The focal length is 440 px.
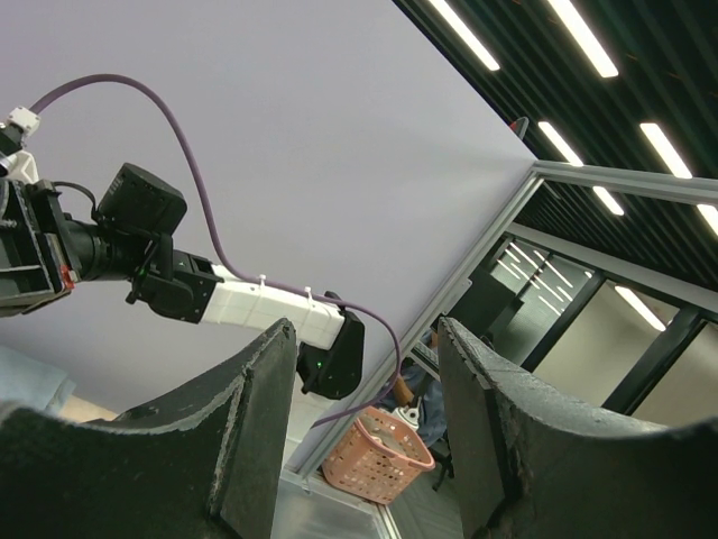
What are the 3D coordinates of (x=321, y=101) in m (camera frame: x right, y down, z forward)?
(-0.080, -0.310, 0.805)

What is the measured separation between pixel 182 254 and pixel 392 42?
0.57 m

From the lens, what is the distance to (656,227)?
138.89 inches

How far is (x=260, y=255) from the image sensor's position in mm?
865

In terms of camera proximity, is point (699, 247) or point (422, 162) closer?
point (422, 162)

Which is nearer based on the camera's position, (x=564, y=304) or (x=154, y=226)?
(x=154, y=226)

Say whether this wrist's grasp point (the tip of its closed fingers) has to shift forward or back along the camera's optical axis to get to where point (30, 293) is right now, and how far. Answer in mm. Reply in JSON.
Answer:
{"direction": "forward", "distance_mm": 178}

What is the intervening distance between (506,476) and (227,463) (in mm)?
49

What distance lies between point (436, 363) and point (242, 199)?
673mm

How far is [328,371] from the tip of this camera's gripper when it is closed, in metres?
0.45

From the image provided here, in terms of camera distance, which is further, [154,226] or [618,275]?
[618,275]

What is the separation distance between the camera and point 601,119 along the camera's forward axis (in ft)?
9.16

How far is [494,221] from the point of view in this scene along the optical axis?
1.01 m

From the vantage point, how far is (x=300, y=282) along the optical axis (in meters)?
0.91

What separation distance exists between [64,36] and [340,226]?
54.6cm

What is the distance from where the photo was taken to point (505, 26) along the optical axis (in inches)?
105.98

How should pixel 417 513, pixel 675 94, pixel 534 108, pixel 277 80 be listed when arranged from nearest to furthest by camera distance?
pixel 277 80 < pixel 675 94 < pixel 417 513 < pixel 534 108

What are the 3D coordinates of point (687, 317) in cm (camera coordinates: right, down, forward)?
(285.2, 41.5, 383.1)

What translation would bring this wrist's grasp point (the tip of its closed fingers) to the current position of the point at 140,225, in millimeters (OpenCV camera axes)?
(-221, -64, 279)

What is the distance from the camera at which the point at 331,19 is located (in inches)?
30.06

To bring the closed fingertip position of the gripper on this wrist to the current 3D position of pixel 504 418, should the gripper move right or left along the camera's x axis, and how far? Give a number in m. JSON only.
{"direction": "right", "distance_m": 0.023}

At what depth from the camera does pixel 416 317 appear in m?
1.03

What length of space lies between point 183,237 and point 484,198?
638mm

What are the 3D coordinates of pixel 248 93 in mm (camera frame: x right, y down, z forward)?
(-203, -309, 764)

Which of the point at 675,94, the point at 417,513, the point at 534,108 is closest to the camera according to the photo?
the point at 675,94

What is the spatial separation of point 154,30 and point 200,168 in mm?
225

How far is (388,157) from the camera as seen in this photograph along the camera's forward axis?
0.88 m
